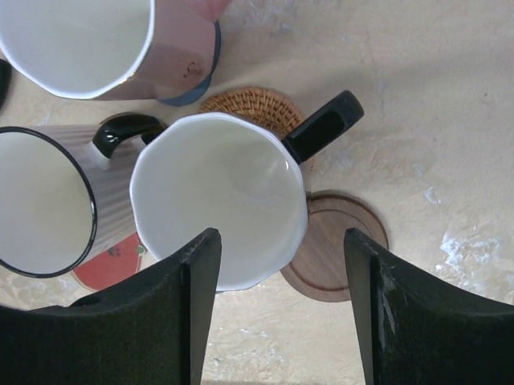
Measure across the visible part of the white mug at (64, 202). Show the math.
True size ≈ 8.1 cm
Edges: (56, 127), (71, 269)
Size in the image = √((71 − 56)² + (269 − 127)²) = 143 px
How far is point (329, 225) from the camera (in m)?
0.27
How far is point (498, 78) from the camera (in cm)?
23.3
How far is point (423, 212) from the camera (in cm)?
26.3
